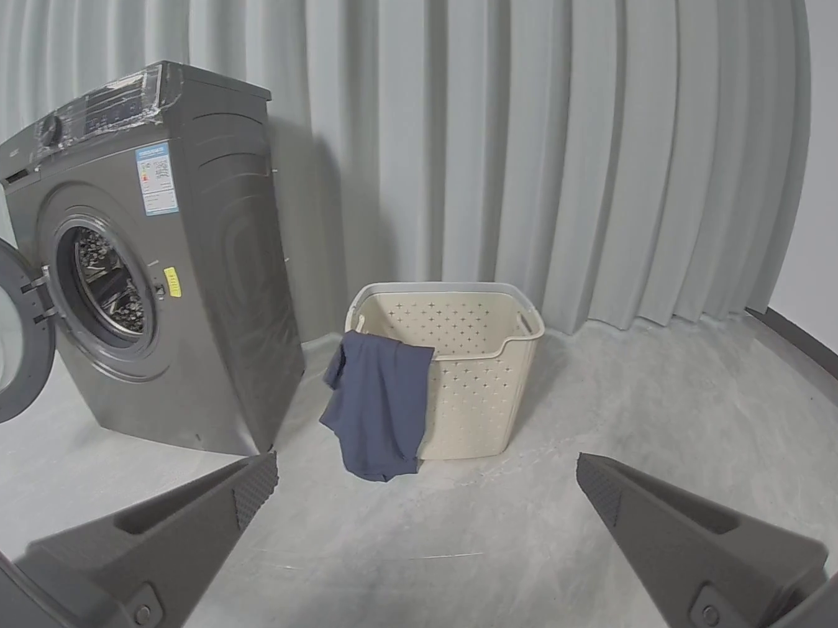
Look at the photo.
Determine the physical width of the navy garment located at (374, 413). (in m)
About 0.192 m across.
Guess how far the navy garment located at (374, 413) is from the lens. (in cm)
It's about 58.8 cm away.
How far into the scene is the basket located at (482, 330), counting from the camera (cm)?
Somewhere near 83.1 cm.
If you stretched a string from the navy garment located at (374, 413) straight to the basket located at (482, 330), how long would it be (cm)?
They're about 37.2 cm apart.
